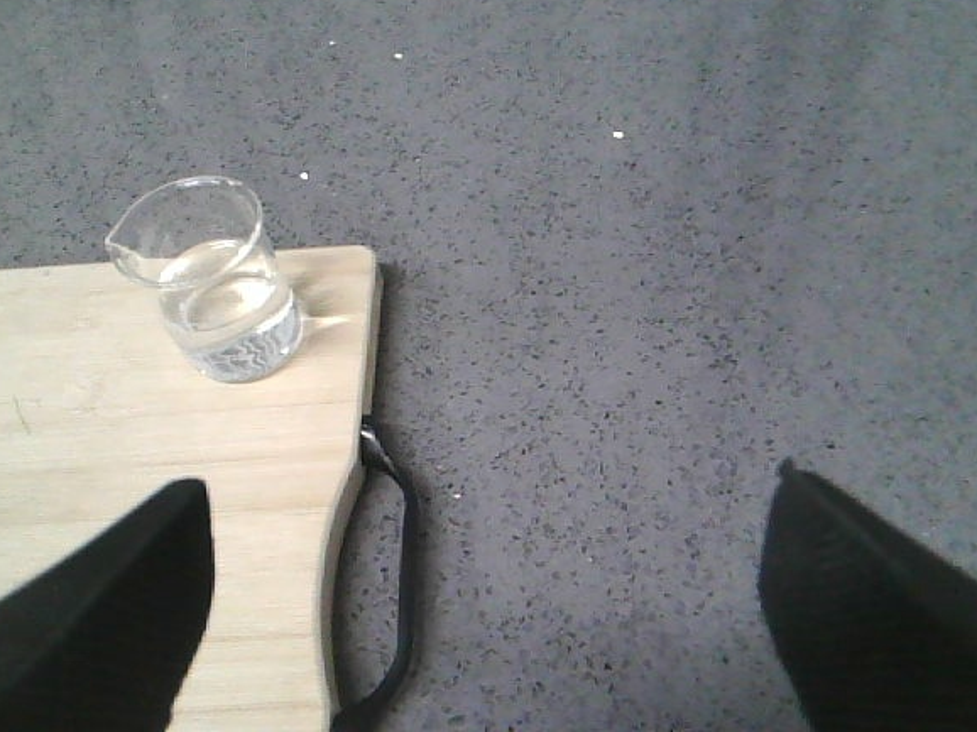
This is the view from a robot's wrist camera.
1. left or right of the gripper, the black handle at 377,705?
Left
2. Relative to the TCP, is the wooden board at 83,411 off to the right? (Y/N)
N
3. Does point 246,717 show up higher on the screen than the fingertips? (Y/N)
N
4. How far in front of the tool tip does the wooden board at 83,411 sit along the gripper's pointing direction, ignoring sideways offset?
6.8 inches
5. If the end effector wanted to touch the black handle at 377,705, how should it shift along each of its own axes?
1.4 inches left, 4.6 inches down, 3.3 inches forward
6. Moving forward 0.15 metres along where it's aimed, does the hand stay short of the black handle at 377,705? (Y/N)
N
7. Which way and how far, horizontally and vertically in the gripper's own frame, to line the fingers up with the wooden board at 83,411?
5.9 inches left, 2.8 inches down
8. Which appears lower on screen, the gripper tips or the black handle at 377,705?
The black handle at 377,705
